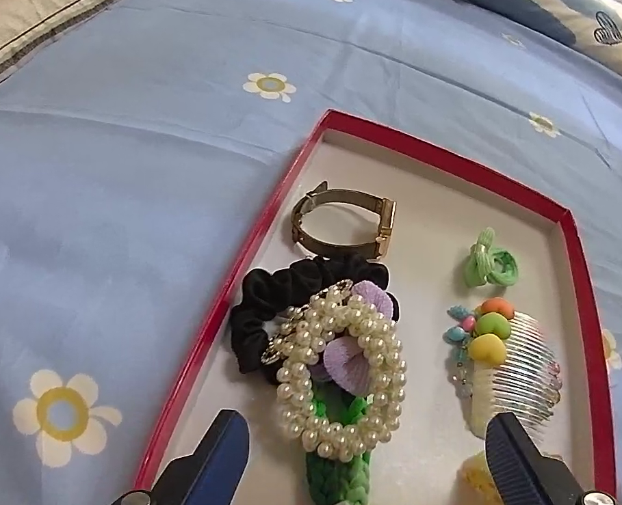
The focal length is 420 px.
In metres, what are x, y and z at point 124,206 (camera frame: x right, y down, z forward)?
(-0.114, -0.030, 0.241)

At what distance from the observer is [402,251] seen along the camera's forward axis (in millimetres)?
261

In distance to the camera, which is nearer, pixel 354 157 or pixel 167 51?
pixel 354 157

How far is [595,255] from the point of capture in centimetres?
31.1

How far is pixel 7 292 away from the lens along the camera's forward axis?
186 mm

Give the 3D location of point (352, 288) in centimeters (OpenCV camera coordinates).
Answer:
(1.8, 1.6, 18.2)

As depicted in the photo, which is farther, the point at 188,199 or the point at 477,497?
the point at 188,199

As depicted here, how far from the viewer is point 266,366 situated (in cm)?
18.2

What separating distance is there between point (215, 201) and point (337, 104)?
16.3 centimetres

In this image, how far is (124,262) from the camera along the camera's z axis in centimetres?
21.5

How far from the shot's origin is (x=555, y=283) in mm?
275

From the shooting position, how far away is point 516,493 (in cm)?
7.8

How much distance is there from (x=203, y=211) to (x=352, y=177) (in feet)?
0.357

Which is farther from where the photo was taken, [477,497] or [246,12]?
[246,12]

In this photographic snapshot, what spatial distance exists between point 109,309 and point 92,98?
0.213 m

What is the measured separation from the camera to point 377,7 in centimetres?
55.7

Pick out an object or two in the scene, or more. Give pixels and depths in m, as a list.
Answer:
- red tray [586, 298]: 0.242 m
- green braid [343, 475]: 0.151 m
- bed [113, 216]: 0.235 m

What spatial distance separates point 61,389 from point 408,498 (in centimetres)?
16.4
